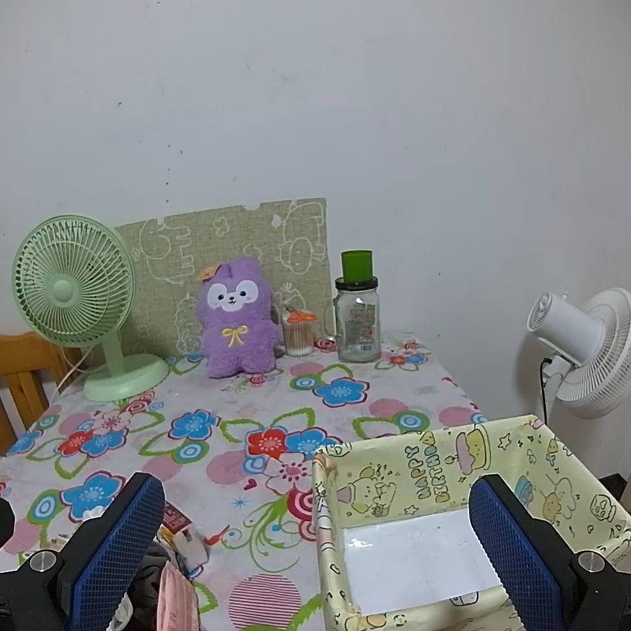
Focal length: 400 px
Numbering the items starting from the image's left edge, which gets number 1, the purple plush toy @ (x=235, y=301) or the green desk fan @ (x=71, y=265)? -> the green desk fan
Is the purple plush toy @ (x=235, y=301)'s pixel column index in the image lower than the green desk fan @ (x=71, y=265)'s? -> no
